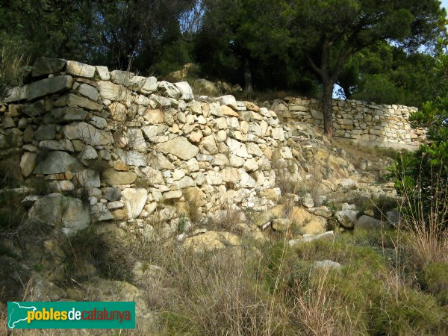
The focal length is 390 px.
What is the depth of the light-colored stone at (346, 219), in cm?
589.8
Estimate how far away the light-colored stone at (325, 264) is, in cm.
353.6
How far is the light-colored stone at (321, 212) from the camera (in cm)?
614.1
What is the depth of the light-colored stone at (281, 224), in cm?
552.7
